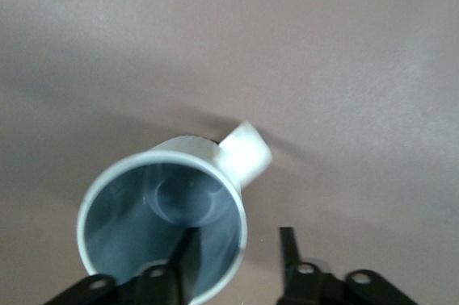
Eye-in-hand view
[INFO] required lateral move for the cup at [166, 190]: left
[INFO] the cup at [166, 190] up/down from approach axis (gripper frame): 8 mm up
